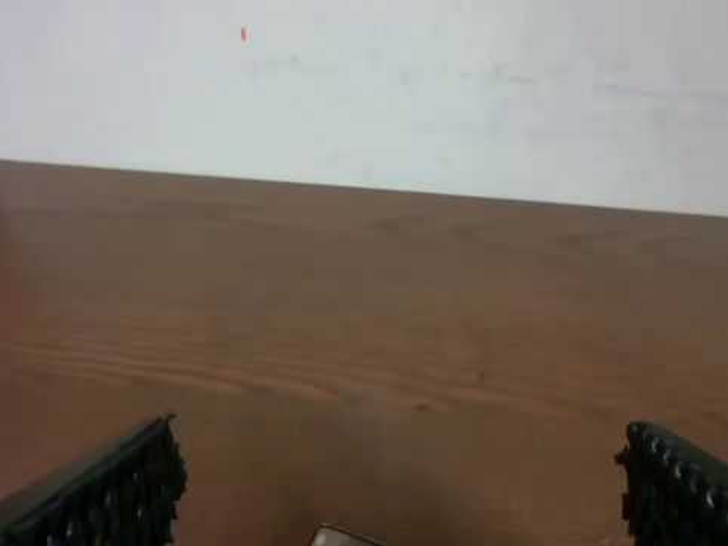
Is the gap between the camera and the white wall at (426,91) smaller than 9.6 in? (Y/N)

N

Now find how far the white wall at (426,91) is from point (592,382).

About 14.7 in

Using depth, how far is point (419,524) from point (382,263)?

About 10.2 in

